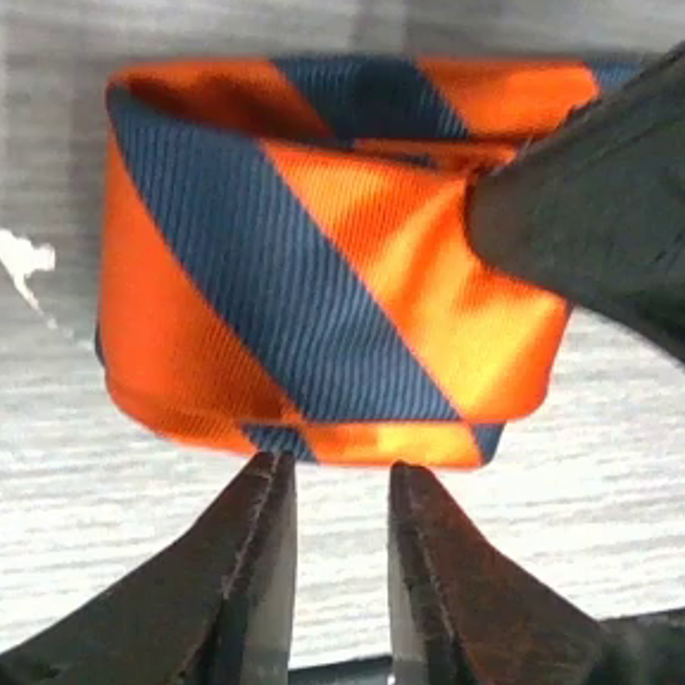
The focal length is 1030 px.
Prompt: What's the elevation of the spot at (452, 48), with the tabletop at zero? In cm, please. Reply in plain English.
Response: It's 0.0 centimetres up.

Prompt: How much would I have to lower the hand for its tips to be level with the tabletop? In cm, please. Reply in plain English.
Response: The drop is 5.0 centimetres.

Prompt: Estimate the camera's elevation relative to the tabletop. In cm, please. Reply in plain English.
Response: The camera is at 16.4 centimetres.

